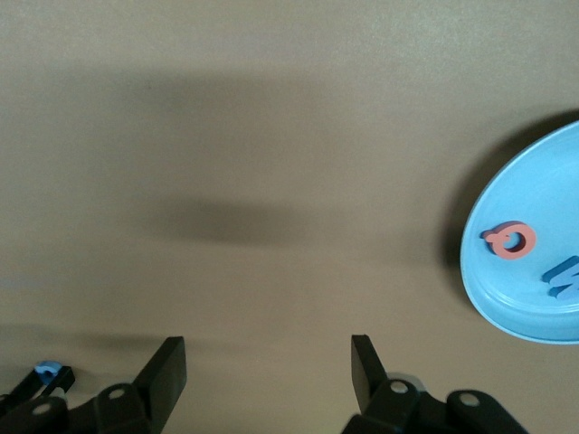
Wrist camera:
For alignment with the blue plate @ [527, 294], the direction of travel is right.
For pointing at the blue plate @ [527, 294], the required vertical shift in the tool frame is down.
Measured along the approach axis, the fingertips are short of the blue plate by 13.9 cm.
